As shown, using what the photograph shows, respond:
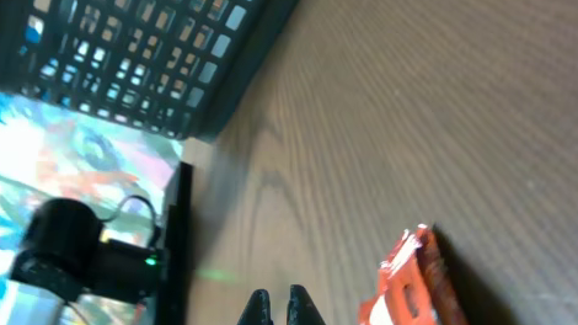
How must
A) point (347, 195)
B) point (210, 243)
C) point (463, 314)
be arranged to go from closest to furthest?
point (463, 314)
point (347, 195)
point (210, 243)

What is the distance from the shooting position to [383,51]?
251 mm

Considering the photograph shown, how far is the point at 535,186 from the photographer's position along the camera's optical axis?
0.135 meters

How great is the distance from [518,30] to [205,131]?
40.5cm

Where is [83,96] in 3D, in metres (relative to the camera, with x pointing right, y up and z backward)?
(-0.237, 0.076, -0.448)

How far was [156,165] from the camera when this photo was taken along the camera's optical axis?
101.6cm

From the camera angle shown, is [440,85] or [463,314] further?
[440,85]

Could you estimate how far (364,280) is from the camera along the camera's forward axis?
0.617 feet

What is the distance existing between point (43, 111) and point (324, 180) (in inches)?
34.38

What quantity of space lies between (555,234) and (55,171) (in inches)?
43.05

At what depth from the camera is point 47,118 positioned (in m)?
0.900

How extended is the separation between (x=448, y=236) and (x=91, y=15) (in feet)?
1.310

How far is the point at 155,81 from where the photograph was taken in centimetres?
45.7

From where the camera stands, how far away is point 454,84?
0.609ft

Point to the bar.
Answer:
(421, 316)

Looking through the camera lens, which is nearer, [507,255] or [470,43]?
[507,255]

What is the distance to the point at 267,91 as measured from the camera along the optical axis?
1.376ft

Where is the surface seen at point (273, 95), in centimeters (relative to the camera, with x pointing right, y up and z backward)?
(-1.6, 6.6, -39.7)
